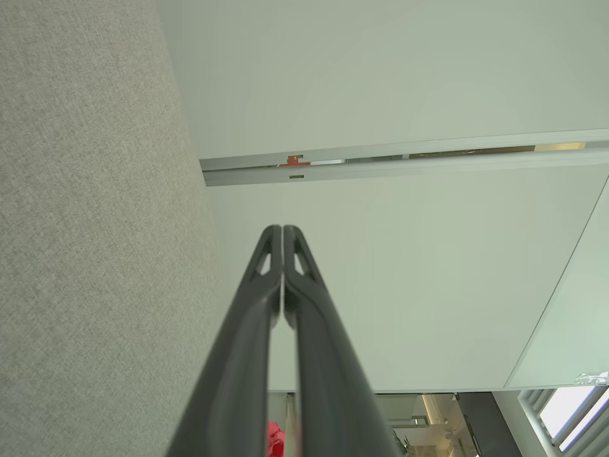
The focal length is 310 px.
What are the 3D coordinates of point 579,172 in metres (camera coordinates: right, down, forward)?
(0.625, -0.127, 0.735)

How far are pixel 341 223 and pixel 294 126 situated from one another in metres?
0.281

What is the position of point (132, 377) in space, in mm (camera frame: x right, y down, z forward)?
(-132, 115, 225)

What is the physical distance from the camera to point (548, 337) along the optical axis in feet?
3.399

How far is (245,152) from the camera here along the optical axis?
70.7 cm

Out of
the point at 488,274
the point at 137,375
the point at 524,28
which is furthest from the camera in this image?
the point at 488,274

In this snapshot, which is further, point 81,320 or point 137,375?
point 137,375

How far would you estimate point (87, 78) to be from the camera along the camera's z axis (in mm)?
187

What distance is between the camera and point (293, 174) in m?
0.751

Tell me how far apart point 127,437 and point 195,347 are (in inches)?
4.99

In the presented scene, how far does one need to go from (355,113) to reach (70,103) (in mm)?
577

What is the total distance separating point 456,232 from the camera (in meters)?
0.814

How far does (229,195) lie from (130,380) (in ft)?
1.922

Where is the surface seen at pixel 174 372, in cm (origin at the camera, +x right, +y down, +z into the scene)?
(-12.7, 14.1, 29.3)

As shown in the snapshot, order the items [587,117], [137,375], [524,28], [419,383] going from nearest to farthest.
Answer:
[137,375] → [524,28] → [587,117] → [419,383]

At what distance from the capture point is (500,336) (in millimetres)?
1036

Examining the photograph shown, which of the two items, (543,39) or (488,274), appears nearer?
(543,39)

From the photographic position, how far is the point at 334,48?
59.2 cm

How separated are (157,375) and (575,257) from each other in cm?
103.7

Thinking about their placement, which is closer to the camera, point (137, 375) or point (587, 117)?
point (137, 375)

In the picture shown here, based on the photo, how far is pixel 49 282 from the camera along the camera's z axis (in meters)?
0.155

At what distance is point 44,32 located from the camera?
0.153 m

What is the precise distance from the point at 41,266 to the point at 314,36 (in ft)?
1.979
